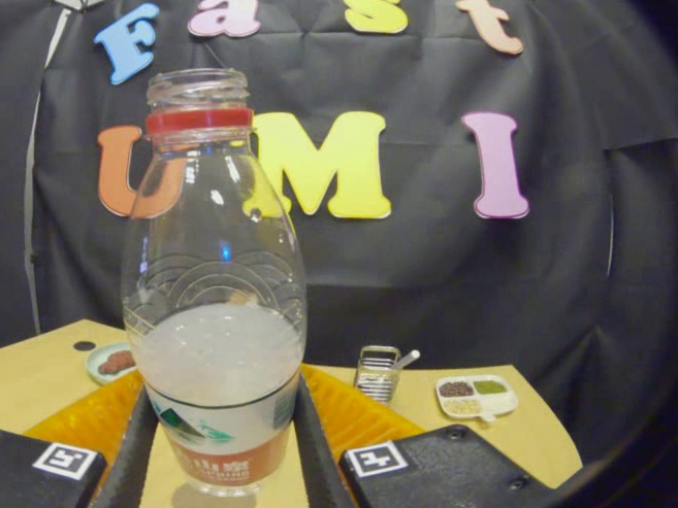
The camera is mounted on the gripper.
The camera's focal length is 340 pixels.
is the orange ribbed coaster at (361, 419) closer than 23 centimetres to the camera Yep.
